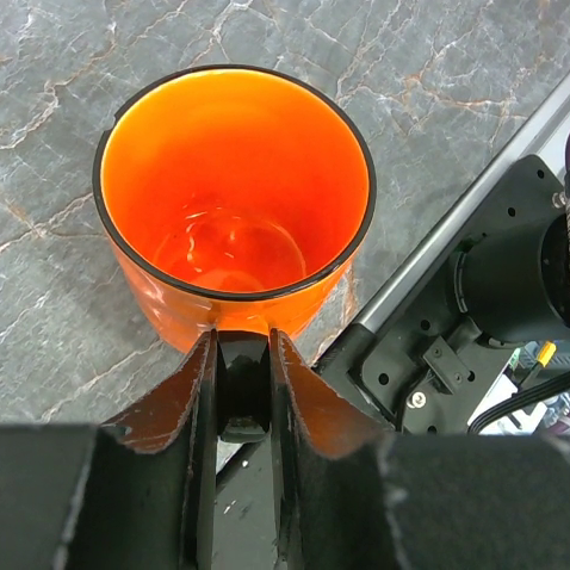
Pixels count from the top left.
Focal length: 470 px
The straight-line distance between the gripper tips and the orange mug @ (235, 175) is 3 in.
